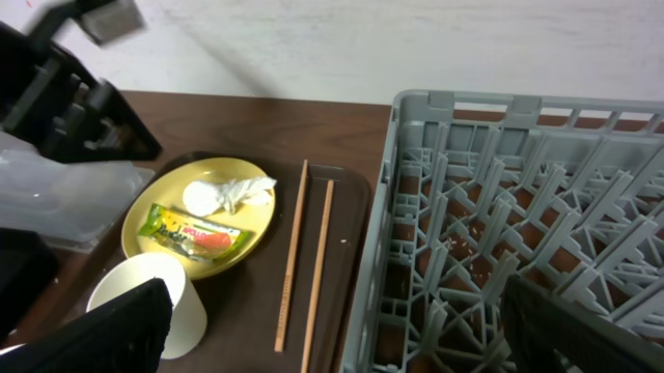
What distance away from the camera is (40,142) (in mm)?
222

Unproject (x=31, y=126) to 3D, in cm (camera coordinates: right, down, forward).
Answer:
(-19.5, -3.8, 21.8)

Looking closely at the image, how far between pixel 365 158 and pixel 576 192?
25.7 cm

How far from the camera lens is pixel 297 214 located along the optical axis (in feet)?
1.318

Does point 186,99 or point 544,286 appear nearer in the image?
point 544,286

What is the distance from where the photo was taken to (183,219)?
0.407 meters

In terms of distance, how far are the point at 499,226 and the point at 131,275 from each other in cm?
33.3

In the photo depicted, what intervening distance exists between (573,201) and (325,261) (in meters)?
0.288

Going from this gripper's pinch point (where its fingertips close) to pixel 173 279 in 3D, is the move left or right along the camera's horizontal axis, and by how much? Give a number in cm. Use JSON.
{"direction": "left", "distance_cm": 13.0}

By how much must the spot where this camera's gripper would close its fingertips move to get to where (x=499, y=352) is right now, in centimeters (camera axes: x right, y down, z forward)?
(13.1, 9.5, 16.2)

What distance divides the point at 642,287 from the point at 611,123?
179 mm

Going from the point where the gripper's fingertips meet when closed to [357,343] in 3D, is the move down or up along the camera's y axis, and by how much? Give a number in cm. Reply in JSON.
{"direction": "down", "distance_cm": 6.8}

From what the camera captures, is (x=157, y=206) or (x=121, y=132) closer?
(x=121, y=132)

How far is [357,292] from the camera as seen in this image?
0.239 metres

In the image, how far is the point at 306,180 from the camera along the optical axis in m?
0.444

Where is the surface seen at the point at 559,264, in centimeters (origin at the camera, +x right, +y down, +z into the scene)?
(23.2, 8.1, 33.6)

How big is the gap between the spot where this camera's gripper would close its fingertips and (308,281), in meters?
0.267

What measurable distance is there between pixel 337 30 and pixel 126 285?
16.55 inches

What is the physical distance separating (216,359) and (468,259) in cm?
25.9

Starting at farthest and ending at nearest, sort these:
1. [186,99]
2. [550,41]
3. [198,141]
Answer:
1. [186,99]
2. [198,141]
3. [550,41]

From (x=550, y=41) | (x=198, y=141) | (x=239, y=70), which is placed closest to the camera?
(x=550, y=41)

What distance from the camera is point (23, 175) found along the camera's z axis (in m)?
0.466

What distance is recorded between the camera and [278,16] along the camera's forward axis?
499 millimetres

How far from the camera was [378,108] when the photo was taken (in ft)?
1.840

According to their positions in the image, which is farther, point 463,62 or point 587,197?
point 463,62

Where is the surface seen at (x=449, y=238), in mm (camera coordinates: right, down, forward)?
(131, 59, 364)

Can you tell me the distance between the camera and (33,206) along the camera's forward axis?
1.161 feet
